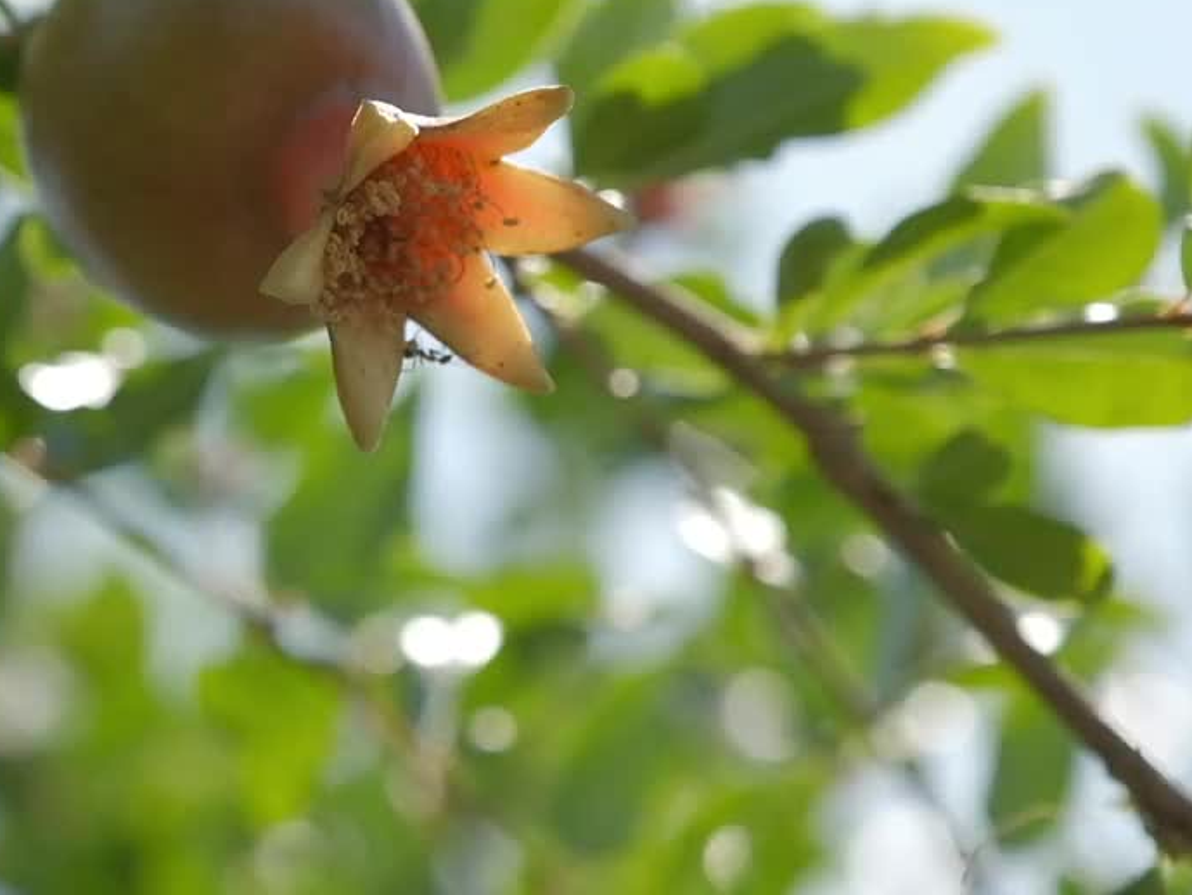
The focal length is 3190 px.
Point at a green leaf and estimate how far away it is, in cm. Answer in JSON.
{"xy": [756, 89], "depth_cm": 43.2}
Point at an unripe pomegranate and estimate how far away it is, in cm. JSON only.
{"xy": [288, 154], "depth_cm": 37.3}
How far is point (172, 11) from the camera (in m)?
0.379
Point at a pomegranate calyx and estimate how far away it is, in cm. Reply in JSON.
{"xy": [433, 246], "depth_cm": 39.0}
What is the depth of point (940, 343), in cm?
42.1
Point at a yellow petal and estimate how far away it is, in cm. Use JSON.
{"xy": [542, 213], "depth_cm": 39.2}
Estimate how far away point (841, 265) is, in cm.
42.6
